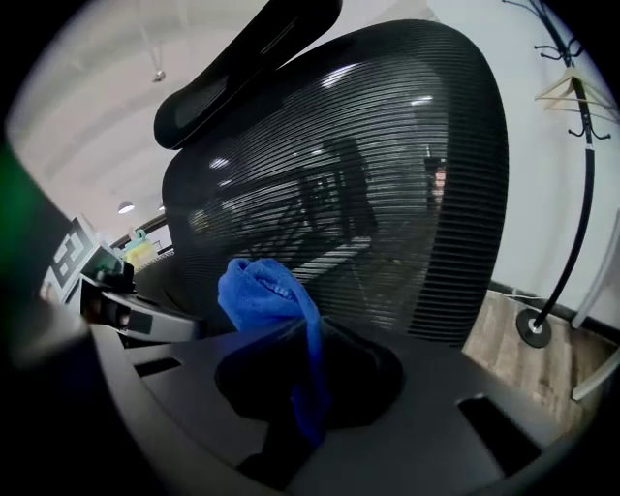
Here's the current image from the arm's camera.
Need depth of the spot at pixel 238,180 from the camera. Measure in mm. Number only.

153

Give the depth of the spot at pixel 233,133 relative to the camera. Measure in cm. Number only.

14.5

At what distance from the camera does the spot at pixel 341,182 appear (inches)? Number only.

4.4

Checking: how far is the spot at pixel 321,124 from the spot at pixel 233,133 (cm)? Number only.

12.0

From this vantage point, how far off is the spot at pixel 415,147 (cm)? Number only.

8.4

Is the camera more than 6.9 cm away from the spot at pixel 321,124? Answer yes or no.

yes

